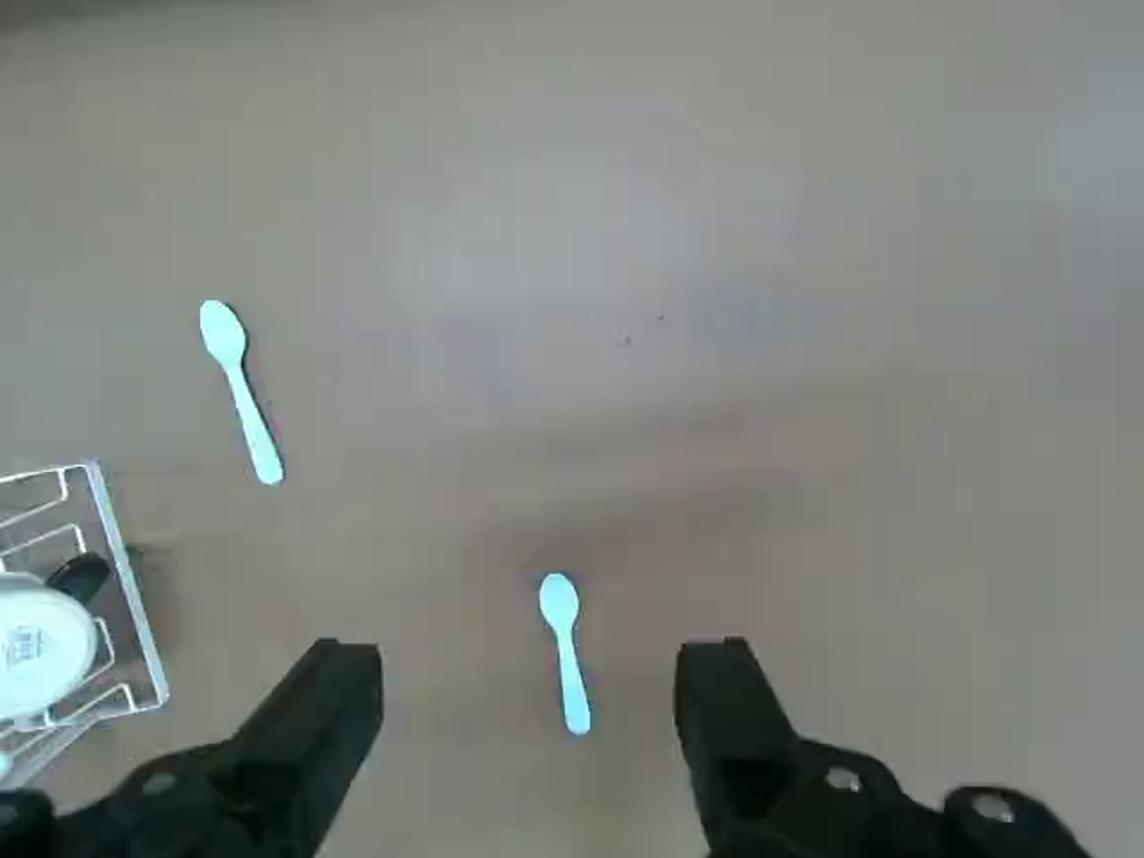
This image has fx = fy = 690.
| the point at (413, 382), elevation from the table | 0 centimeters |
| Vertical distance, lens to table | 58 centimeters |
